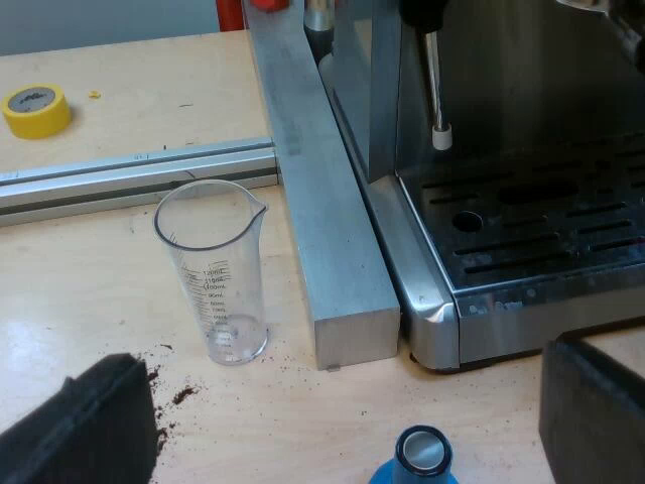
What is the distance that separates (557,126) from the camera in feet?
1.402

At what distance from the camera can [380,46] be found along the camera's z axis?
0.363 metres

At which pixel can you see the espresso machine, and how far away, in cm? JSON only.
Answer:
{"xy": [525, 202], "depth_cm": 40.0}

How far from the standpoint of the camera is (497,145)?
1.400 feet

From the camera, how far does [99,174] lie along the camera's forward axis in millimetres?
487

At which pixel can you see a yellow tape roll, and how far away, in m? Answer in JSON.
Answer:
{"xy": [35, 108], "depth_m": 0.556}

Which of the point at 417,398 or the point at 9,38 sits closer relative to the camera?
the point at 417,398

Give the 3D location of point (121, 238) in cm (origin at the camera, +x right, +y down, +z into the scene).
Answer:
(-15.9, -1.4, 46.8)

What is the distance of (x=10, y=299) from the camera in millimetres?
429

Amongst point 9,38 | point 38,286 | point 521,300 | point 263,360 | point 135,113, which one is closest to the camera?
point 521,300

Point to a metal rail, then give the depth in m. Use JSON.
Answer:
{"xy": [312, 193], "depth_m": 0.424}

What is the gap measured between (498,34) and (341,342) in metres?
0.205

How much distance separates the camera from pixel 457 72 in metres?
0.377

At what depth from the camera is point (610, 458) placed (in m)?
0.093

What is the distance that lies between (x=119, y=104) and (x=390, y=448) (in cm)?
42.9

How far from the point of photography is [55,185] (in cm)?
47.9

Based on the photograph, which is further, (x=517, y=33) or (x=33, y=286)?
(x=33, y=286)

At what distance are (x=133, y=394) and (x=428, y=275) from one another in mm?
268

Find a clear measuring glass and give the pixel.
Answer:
(215, 272)

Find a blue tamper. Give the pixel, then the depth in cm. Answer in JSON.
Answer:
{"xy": [420, 457], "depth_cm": 26.9}

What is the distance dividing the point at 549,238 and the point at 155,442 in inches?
12.14

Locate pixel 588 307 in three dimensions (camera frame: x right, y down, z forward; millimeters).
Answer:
(149, 29, 356)
